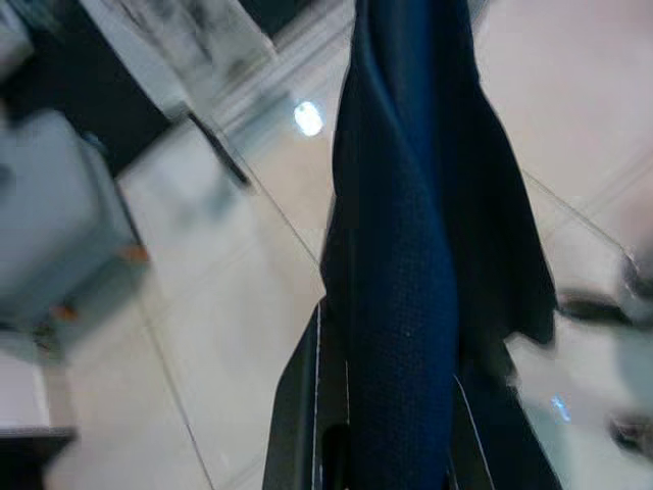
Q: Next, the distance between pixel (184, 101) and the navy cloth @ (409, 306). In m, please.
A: Roughly 0.989 m.
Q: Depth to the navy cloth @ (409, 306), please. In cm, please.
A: Roughly 6.1 cm.
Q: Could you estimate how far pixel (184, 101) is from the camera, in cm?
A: Roughly 93.1 cm.
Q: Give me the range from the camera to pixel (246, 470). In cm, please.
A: Roughly 95.6 cm.
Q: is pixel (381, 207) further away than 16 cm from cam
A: No.
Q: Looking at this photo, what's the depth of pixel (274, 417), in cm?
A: Roughly 7.2 cm.
